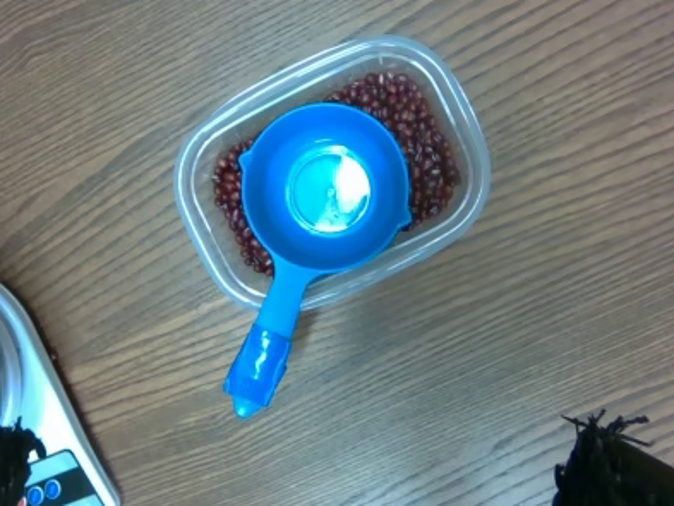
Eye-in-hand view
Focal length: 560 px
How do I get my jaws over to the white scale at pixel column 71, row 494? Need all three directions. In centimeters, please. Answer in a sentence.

The move that takes the tool tip to the white scale at pixel column 71, row 494, in its own frame, is 16.2 cm left, 24.4 cm down and 20.8 cm forward.

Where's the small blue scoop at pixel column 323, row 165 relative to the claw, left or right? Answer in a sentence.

In this image, the small blue scoop at pixel column 323, row 165 sits on the gripper's right.

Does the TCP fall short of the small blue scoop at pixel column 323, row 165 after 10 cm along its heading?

Yes.

